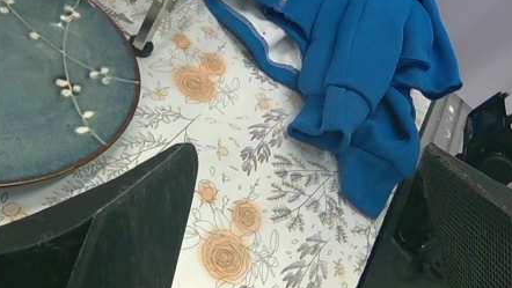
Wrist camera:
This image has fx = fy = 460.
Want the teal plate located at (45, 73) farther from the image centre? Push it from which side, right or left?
right
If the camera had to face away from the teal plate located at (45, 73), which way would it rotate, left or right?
right
